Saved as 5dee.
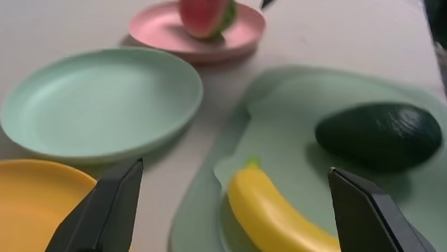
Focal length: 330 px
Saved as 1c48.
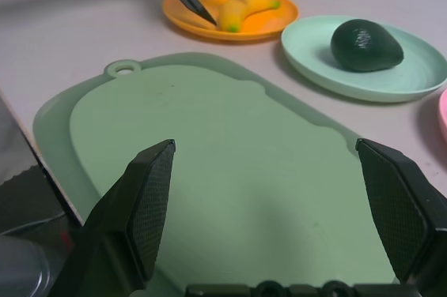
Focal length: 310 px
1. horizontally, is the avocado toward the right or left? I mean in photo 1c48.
right
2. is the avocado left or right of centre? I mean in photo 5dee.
right
